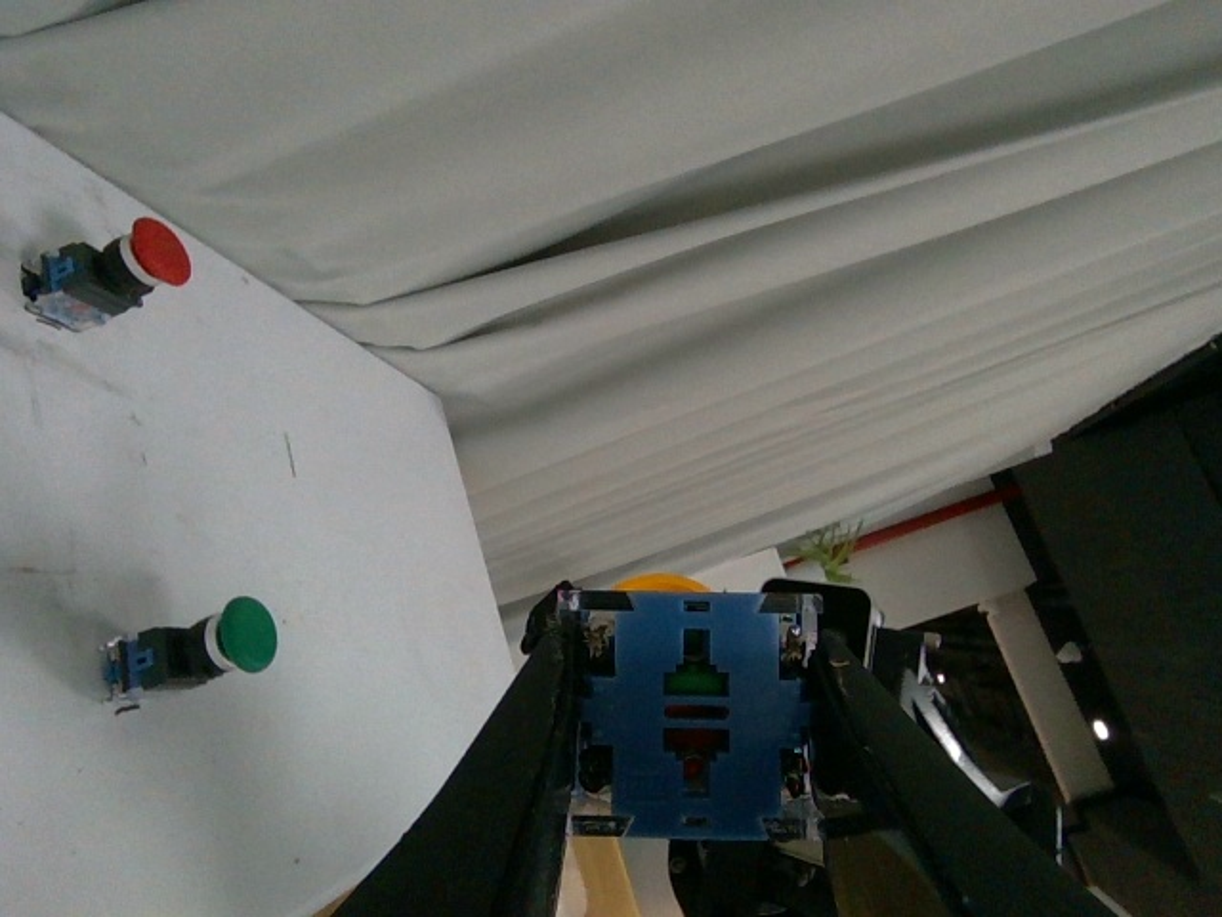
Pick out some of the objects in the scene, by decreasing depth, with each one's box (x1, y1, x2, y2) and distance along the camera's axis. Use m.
white curtain: [0, 0, 1222, 604], 0.783 m
red push button: [130, 218, 191, 287], 0.405 m
green push button: [218, 596, 277, 672], 0.372 m

